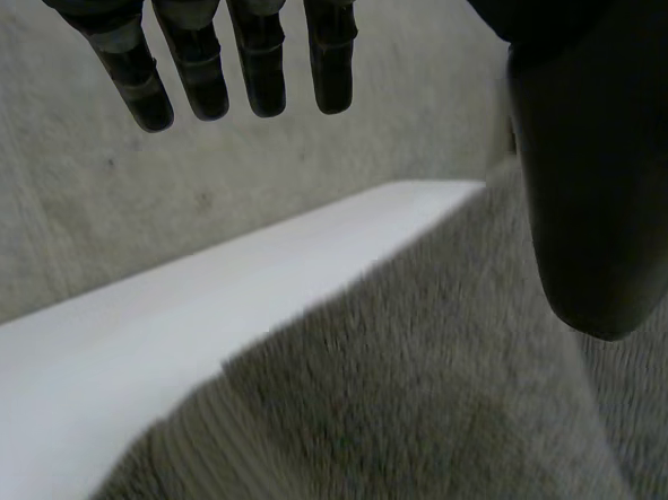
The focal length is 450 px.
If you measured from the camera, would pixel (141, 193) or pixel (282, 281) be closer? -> pixel (282, 281)
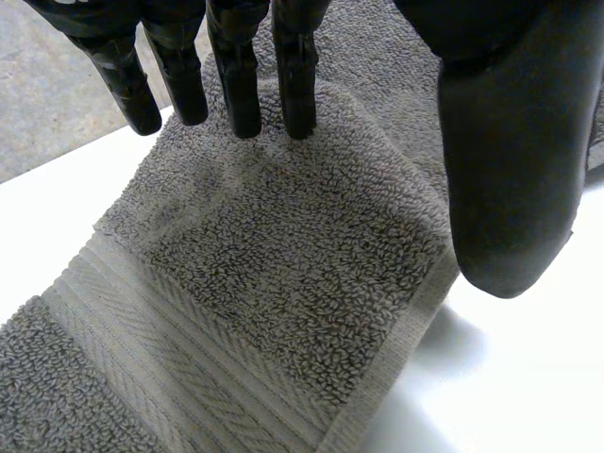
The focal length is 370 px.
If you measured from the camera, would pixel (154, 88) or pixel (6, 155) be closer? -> pixel (6, 155)
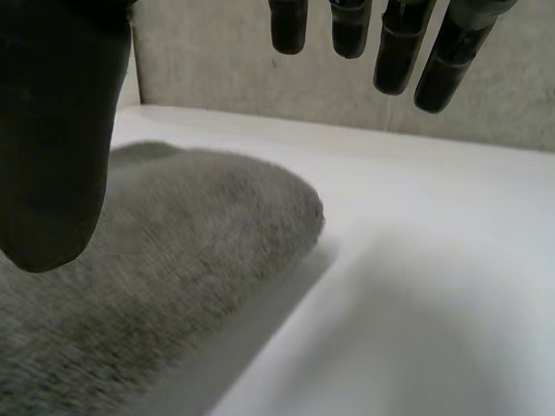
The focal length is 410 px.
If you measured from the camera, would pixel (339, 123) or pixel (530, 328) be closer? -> pixel (530, 328)
